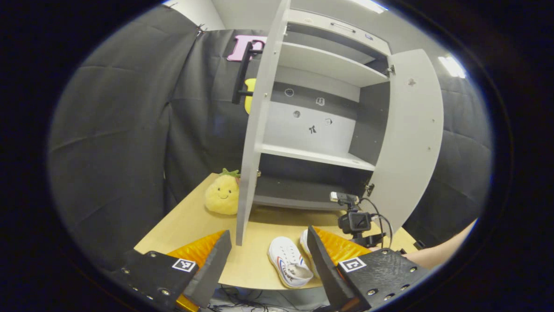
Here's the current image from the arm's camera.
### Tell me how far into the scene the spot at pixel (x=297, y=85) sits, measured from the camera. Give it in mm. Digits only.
730

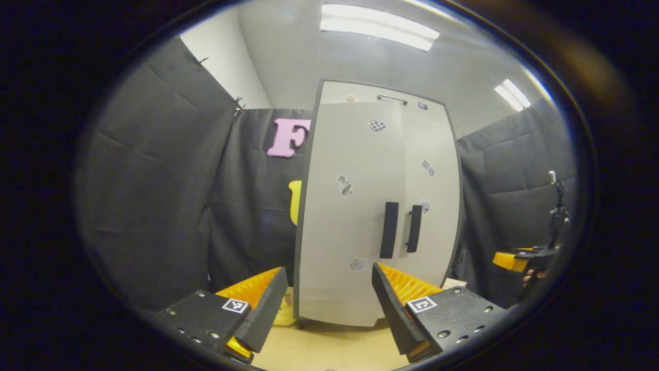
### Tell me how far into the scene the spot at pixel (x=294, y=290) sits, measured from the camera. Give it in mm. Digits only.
426

